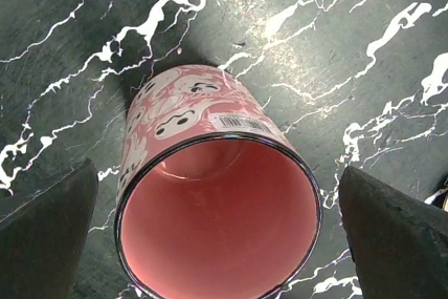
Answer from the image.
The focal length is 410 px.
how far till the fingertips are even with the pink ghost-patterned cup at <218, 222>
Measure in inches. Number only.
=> 0.9
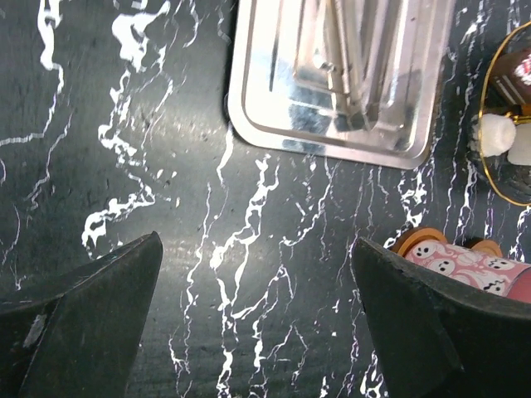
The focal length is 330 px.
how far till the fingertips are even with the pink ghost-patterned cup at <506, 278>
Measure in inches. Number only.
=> 2.2
